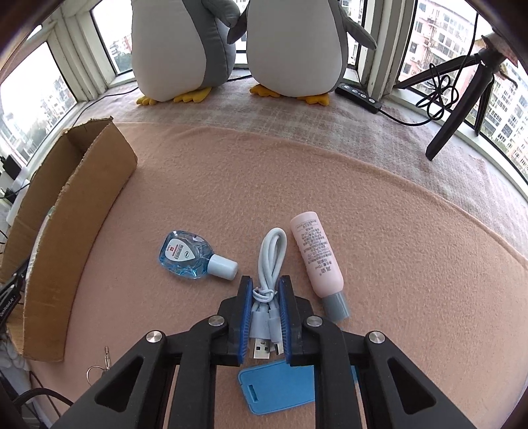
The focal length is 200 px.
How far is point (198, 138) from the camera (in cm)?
19.5
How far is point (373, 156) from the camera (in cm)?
17.5
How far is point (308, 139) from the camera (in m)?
0.187
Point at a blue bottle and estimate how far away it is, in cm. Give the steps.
Position in the image: (185, 253)
Endpoints: (191, 278), (206, 241)
Size in pixels = √((206 − 191)² + (278 − 241)²) = 40 px
Real size ≈ 2.7 cm
Distance = focal length × real size / size in pixels = 200 × 2.7 / 40 = 13.5 cm
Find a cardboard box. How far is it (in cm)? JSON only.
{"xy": [98, 169], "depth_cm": 13.1}
